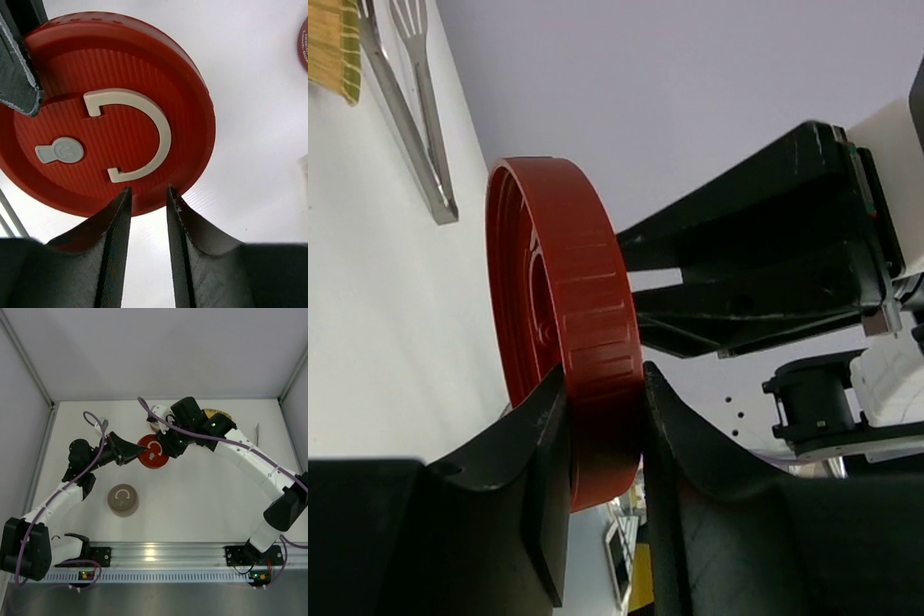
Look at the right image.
What depth would a depth sensor at the camera report for point x=308, y=331?
The camera is separated from point x=308, y=331 by 14.5 inches.
The red lid at pixel x=563, y=321 is how far from the camera?
Looking through the camera, the red lid at pixel x=563, y=321 is about 4.5 inches away.
Point x=815, y=281 and point x=579, y=335: which of them is farther from the lens?
Given point x=815, y=281 and point x=579, y=335, the farther one from the lens is point x=815, y=281.
what depth is point x=377, y=424 at
From the lens, point x=377, y=424 is about 16.6 inches away.
What's the spatial distance between the red lid at pixel x=563, y=321 and point x=461, y=230?
The real-world distance between the red lid at pixel x=563, y=321 and point x=461, y=230 is approximately 22.4 inches.
